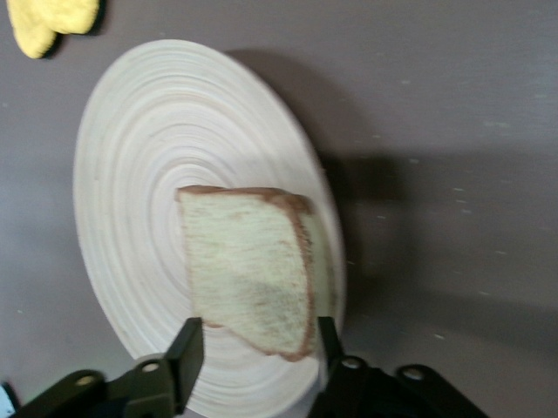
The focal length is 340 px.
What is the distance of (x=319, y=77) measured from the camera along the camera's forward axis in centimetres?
22.0

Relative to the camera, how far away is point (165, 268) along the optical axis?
1.067 ft

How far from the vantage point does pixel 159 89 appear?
0.263 metres

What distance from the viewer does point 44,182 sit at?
1.555ft

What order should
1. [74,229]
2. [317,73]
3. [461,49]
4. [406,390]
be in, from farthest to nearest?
1. [74,229]
2. [317,73]
3. [461,49]
4. [406,390]

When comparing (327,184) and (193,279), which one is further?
(193,279)

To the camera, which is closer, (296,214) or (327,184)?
(296,214)

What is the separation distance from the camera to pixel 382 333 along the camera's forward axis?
0.747ft

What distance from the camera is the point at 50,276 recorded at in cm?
52.0

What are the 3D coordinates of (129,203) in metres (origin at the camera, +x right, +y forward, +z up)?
(-0.149, 0.331, 0.007)

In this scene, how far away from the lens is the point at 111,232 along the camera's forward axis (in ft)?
1.140

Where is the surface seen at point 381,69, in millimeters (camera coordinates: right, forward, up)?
(59, 197, 83)

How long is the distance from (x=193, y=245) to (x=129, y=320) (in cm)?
14.5

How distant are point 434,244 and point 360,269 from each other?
2.03 inches

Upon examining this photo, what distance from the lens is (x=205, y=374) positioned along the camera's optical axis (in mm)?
297

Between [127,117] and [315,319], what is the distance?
233 millimetres

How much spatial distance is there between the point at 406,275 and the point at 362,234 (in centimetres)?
3.7

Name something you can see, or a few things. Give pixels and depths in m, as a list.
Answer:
- toast [248,271]: 0.227 m
- plate [148,165]: 0.306 m
